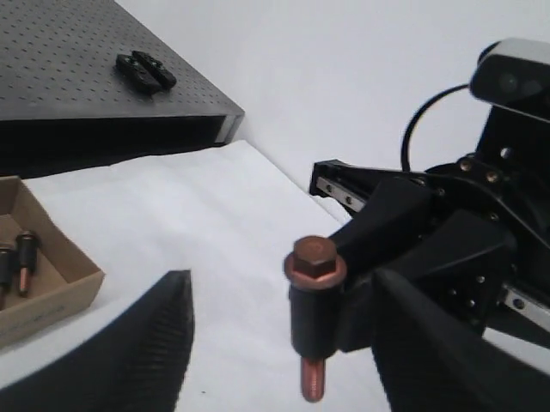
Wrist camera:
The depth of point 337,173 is 9.6 inches.
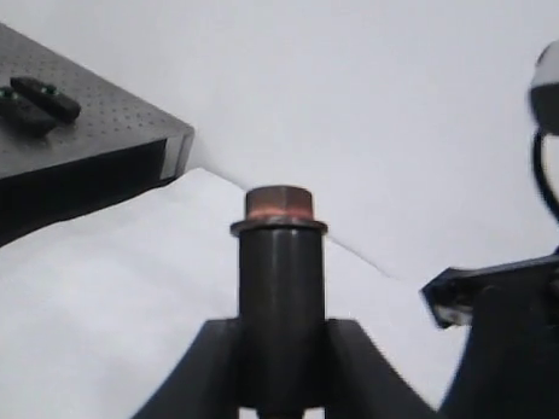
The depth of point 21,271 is 22.4 inches.
